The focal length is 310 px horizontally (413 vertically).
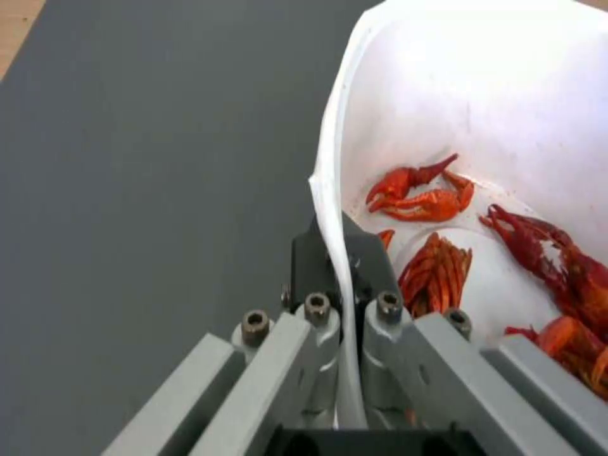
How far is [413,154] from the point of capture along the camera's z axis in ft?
0.68

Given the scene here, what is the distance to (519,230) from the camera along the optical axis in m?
0.20

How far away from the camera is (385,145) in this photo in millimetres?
198

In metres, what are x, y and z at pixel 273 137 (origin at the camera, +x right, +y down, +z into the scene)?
(-0.022, -0.050, 0.229)

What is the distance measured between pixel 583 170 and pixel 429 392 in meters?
0.18

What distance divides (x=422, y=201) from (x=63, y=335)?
213 millimetres

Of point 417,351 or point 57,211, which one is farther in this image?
point 57,211

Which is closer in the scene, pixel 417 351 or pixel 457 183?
pixel 417 351

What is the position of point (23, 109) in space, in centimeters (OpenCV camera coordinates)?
(-19.1, -6.1, 21.0)

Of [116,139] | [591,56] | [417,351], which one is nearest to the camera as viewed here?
[417,351]

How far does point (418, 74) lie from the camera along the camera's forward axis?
184mm

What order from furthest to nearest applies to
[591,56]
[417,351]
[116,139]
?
1. [116,139]
2. [591,56]
3. [417,351]

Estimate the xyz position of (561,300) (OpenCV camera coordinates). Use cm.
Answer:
(15.5, 3.3, 18.3)

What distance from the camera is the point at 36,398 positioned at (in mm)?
144

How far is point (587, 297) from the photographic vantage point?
0.17m

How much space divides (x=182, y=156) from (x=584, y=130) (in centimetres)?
24.8

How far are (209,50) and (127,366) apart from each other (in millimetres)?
195

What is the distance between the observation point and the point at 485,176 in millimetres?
211

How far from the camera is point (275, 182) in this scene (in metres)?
0.21

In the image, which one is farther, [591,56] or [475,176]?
[475,176]

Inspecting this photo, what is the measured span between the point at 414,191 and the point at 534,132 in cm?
7.6

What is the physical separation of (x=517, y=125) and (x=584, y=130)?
0.108 feet

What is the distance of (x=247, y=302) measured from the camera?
0.18 metres
